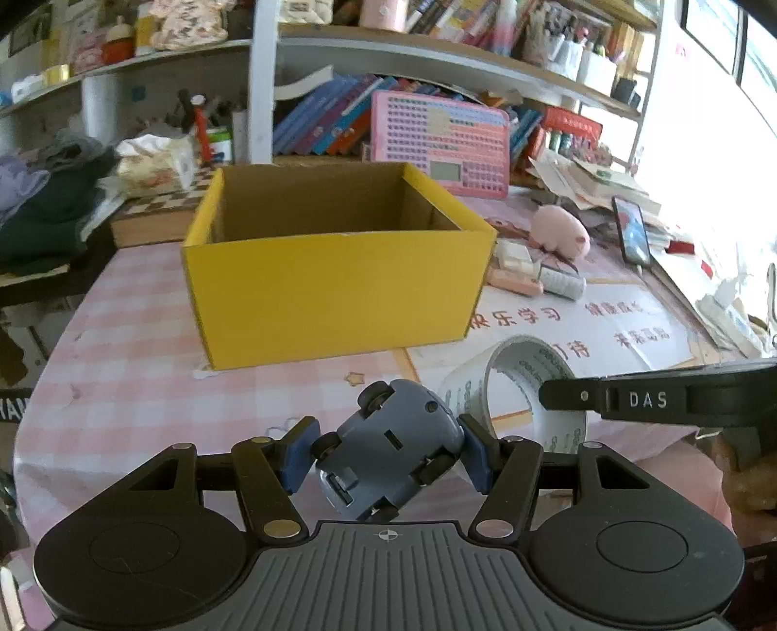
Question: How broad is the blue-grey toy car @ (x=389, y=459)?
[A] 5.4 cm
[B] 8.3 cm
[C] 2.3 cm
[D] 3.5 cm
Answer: [D]

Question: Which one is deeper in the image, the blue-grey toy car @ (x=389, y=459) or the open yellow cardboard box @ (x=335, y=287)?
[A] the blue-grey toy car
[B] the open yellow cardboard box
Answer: [B]

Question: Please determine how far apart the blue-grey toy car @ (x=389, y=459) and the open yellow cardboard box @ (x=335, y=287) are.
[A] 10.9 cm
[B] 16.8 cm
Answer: [B]

